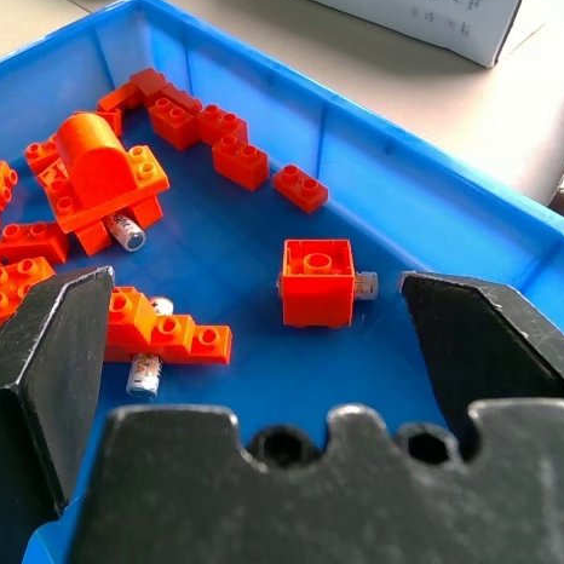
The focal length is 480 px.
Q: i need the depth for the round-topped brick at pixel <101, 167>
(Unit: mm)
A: 226
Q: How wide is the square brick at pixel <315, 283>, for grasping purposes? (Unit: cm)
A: 3.0
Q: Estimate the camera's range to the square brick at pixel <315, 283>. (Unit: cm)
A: 18.8
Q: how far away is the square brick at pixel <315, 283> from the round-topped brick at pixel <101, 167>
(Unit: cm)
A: 11.5
